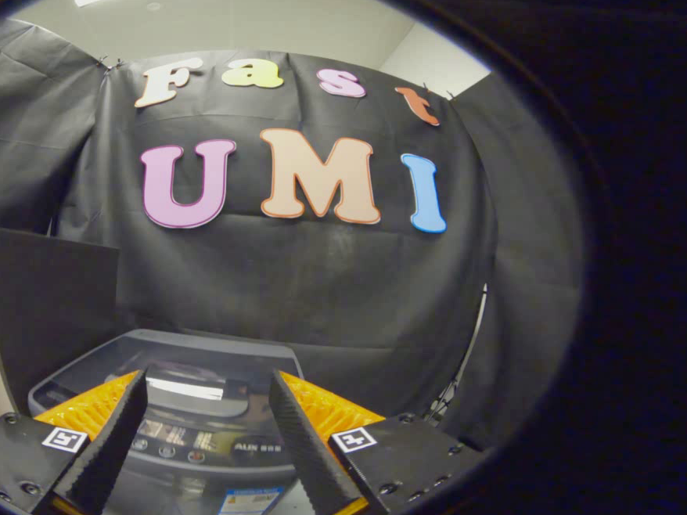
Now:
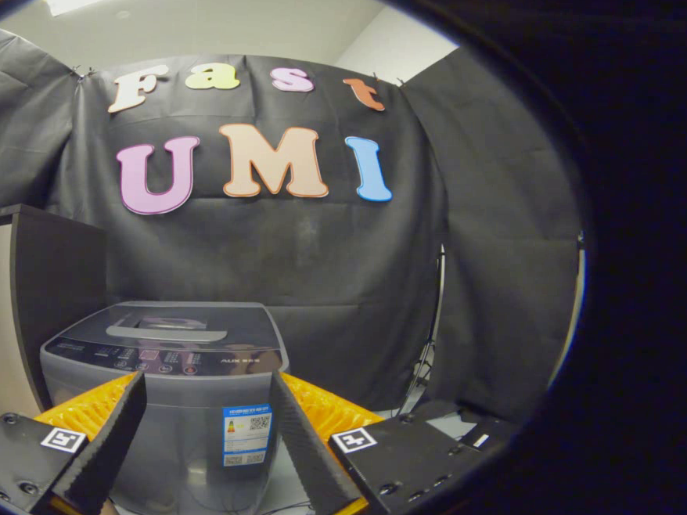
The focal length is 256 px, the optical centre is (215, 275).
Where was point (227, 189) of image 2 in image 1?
[265, 206]
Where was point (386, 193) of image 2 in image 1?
[441, 224]
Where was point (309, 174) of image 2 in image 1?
[361, 196]
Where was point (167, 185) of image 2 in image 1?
[196, 196]
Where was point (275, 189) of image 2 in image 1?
[321, 211]
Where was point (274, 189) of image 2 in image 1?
[320, 210]
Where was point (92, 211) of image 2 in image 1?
[111, 218]
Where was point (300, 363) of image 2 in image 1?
hidden
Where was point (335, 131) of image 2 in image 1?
[390, 146]
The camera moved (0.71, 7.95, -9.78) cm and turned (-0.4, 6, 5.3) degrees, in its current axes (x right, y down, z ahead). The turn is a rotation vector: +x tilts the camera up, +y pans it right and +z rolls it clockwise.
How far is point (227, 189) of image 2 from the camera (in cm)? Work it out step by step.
Match in image 1: (265, 206)
Lens distortion: too large to triangulate
Depth by eye ≈ 72.0 cm
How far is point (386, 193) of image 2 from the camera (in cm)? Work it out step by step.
Match in image 1: (441, 224)
Lens distortion: too large to triangulate
Depth by eye ≈ 67.2 cm
